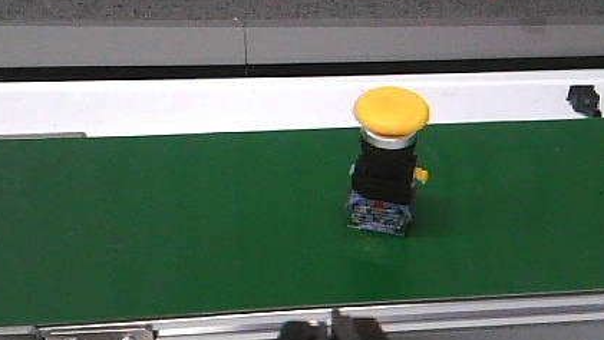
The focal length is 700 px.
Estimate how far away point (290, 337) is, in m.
0.110
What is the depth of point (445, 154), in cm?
44.0
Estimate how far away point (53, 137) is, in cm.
44.2
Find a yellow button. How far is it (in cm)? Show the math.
Location: (396, 112)
Edges: (355, 111), (429, 111)
Apparent span = 429 - 355 = 74 px
True span ≈ 3.7 cm
Distance = focal length × true span / apparent span = 700 × 3.7 / 74 = 35.0 cm
